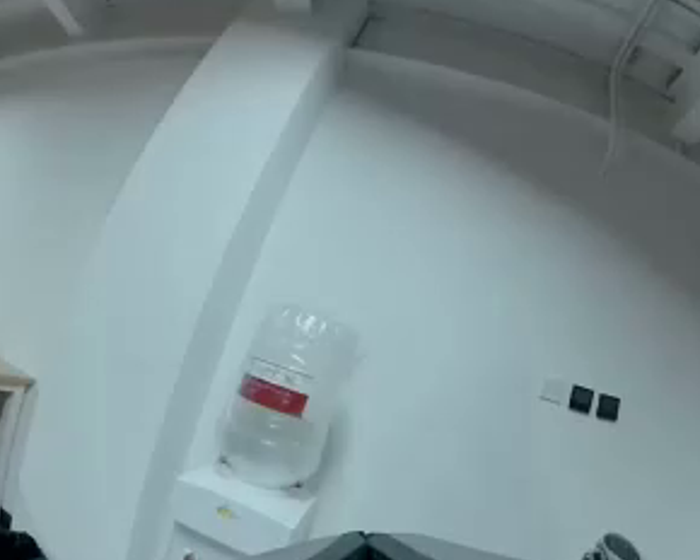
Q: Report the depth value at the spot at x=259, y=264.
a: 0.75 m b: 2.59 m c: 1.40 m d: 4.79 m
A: c
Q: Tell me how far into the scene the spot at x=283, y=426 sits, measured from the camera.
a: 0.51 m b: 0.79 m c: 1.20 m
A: b
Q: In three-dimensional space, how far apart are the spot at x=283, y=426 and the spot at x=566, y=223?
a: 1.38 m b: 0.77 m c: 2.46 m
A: a
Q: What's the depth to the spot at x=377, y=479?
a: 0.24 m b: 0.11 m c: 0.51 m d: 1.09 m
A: d
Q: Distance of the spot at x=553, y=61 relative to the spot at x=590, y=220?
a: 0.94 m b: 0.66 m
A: a
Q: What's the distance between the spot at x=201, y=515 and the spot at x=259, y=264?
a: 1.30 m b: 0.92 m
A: b
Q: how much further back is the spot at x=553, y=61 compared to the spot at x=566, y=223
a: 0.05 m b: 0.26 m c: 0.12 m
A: b
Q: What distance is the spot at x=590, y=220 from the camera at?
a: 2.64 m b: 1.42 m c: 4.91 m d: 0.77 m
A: b
